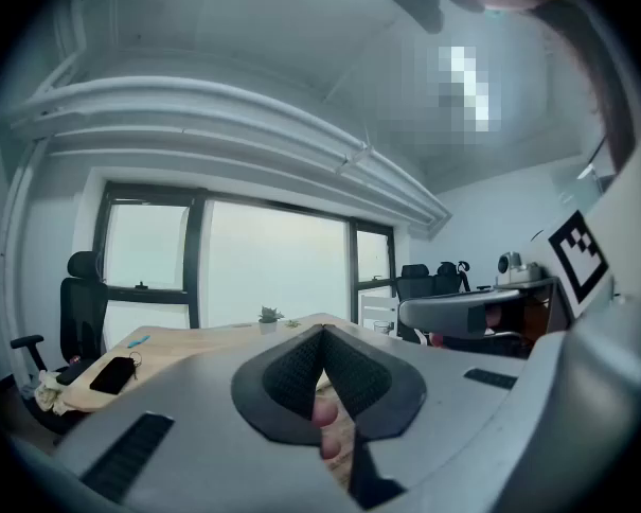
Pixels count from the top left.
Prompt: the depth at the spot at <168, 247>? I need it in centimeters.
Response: About 97 cm.

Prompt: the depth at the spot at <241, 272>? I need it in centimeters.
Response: About 131 cm.

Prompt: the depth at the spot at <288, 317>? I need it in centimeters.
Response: About 151 cm.

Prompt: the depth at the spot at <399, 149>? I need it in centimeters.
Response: About 230 cm.

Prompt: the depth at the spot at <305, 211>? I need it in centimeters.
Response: About 161 cm.

